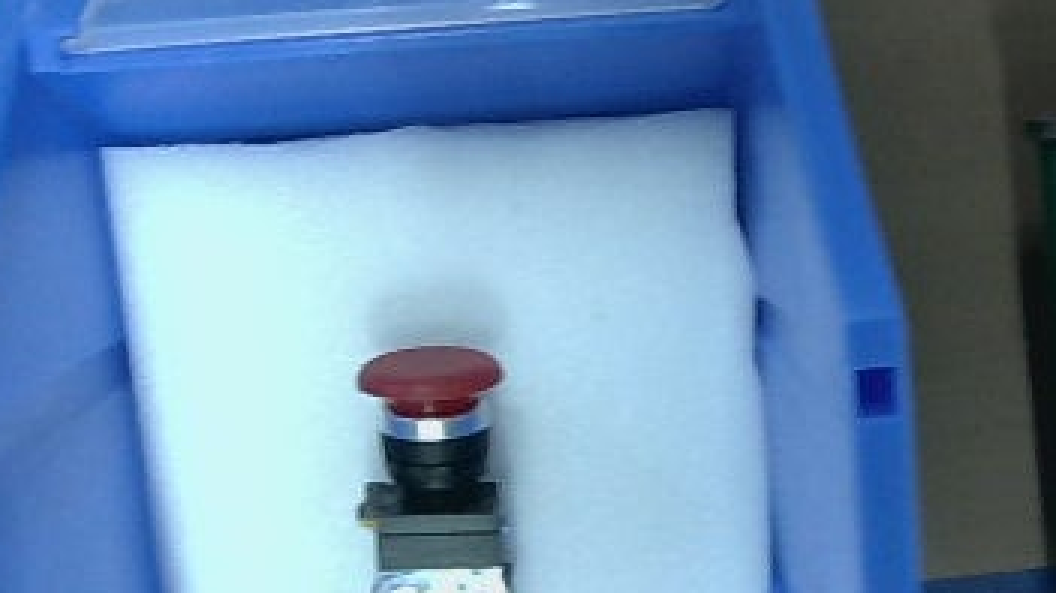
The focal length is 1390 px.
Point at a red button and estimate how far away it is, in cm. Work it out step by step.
Position in the image: (431, 380)
Endpoints: (359, 382), (497, 382)
Apparent size = 497 - 359 = 138 px
Actual size ≈ 3.5 cm
Depth = focal length × actual size / apparent size = 1390 × 3.5 / 138 = 35.3 cm
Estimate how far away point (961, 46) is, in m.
0.41
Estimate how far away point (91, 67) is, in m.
0.34
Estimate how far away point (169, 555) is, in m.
0.39
